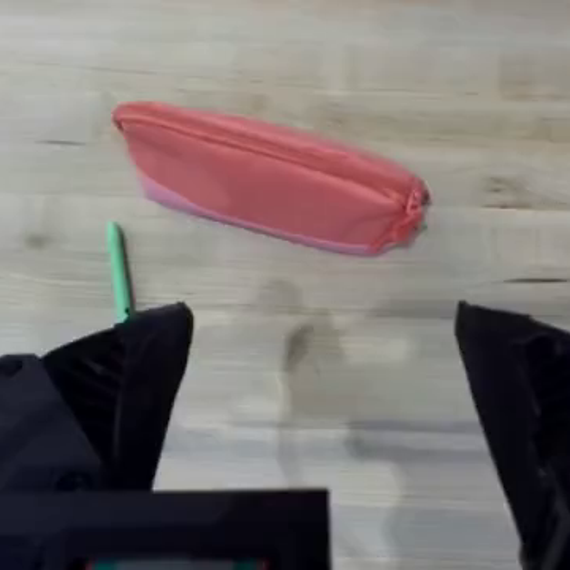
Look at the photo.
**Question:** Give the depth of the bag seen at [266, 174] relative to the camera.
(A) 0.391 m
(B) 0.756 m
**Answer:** A

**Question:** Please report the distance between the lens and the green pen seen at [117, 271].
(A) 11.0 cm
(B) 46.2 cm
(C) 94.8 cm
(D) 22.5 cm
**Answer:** B

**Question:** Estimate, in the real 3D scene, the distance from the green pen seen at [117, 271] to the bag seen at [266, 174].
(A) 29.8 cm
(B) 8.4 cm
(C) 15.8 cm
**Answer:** C

